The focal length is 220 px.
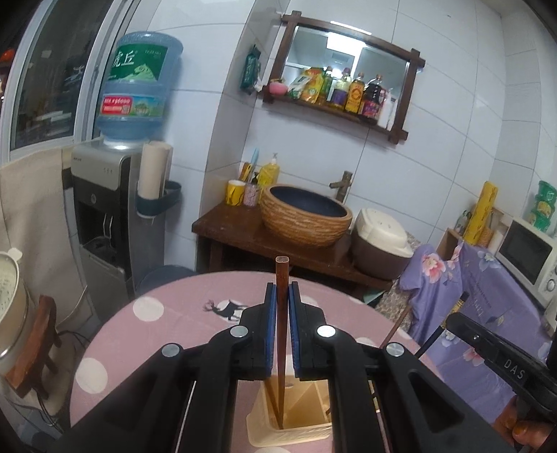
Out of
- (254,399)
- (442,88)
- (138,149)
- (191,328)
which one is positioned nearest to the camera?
(254,399)

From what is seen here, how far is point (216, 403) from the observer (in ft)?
0.13

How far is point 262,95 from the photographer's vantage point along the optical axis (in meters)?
0.98

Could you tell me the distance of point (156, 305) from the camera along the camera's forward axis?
1.328ft

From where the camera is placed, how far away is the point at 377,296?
787 mm

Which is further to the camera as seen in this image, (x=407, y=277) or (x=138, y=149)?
(x=407, y=277)

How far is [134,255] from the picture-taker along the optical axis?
696mm

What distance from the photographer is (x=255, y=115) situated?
1040mm

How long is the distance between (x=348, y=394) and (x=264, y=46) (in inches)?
46.01

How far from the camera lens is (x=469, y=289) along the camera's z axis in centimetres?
73.4

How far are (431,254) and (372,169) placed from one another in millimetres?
525

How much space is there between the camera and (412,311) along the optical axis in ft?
2.33

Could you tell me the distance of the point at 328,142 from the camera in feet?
3.41

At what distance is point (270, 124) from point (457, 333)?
1121 millimetres

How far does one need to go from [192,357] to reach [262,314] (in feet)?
0.11

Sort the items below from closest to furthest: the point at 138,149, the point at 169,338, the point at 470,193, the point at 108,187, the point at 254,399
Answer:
the point at 254,399, the point at 169,338, the point at 108,187, the point at 138,149, the point at 470,193

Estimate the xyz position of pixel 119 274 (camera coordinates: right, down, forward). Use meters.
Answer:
(-0.586, 0.172, 0.649)

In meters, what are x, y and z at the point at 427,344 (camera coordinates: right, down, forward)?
(0.142, 0.112, 0.154)

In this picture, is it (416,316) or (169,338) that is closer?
(169,338)

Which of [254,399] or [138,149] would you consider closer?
[254,399]

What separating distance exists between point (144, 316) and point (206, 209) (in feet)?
1.90

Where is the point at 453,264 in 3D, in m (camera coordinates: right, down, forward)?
(0.904, 0.192, 0.869)

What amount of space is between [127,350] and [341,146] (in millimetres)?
1139
